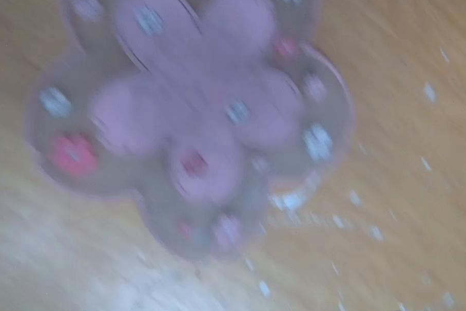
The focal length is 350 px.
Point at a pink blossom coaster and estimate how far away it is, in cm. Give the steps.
Location: (192, 101)
Edge pixels: (70, 54), (353, 119)
Span in the image = √((353 − 70)² + (119 − 54)²) = 290 px
Actual span ≈ 14.6 cm
Distance = focal length × actual span / span in the image = 350 × 14.6 / 290 = 17.6 cm
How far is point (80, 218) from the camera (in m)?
0.164
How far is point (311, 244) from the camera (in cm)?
18.9
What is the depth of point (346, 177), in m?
0.190
